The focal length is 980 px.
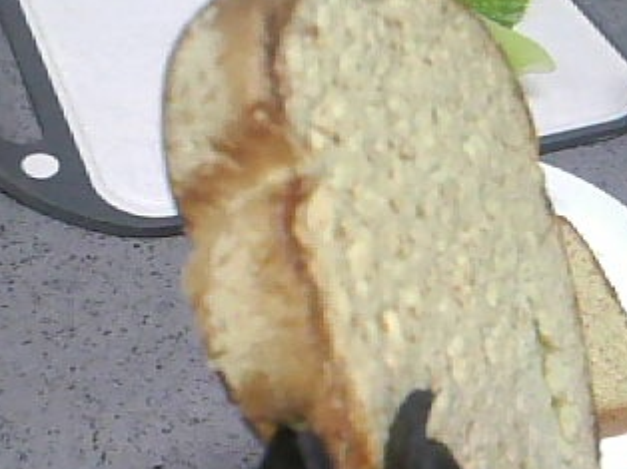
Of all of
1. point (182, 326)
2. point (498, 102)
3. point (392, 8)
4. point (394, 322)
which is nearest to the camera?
point (394, 322)

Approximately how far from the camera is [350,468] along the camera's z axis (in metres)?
0.113

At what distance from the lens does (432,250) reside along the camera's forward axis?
14.1cm

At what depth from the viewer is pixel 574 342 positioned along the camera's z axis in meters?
0.178

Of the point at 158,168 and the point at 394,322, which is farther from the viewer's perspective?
the point at 158,168

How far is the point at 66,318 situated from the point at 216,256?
284 mm

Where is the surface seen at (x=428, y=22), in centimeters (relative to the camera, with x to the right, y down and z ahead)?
(1.9, -3.4, 15.9)

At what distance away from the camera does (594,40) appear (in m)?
0.548

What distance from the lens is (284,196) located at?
120mm

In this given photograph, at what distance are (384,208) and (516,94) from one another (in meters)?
0.059

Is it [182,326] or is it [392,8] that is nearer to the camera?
[392,8]

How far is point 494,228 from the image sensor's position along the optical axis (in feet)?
0.528

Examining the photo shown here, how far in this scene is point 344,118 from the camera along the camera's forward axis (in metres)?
0.132

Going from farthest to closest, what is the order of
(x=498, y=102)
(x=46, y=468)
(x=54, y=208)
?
(x=54, y=208)
(x=46, y=468)
(x=498, y=102)

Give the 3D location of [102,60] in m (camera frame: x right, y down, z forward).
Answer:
(-0.101, -0.084, 0.487)

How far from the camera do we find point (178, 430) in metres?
0.365

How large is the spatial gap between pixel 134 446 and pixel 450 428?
24.5 cm

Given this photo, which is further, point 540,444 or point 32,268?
point 32,268

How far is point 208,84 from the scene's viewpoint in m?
0.128

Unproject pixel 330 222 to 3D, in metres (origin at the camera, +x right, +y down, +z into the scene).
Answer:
(0.002, -0.001, 0.122)

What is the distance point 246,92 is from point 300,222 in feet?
0.059

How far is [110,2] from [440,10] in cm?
38.4

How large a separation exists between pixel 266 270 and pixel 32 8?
42.5cm
